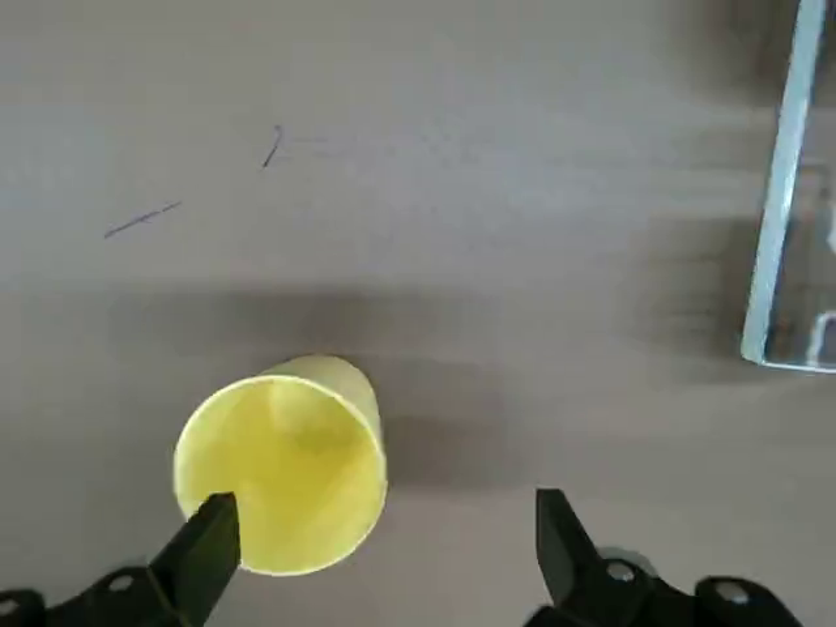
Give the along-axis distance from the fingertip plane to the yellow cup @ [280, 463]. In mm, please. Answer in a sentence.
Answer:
Projected onto the approach axis, the distance from the fingertips to the yellow cup @ [280, 463] comes to 81 millimeters.
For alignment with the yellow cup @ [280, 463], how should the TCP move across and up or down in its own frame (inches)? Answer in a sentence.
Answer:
The in-plane displacement from the gripper axis to the yellow cup @ [280, 463] amounts to 2.3 inches left and 1.0 inches down.
